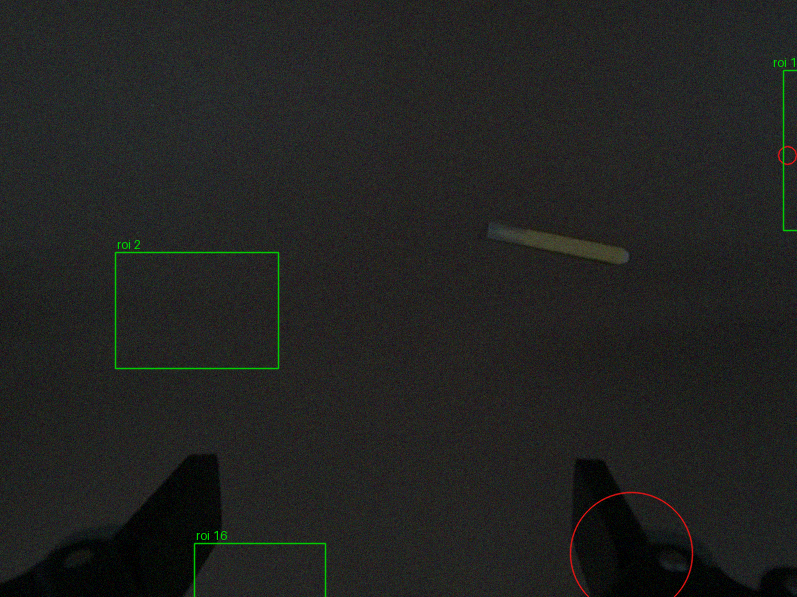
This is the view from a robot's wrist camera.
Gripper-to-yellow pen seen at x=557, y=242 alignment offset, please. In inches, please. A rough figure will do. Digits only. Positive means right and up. (5, 1)
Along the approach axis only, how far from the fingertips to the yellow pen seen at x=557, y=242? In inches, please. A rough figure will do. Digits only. 15
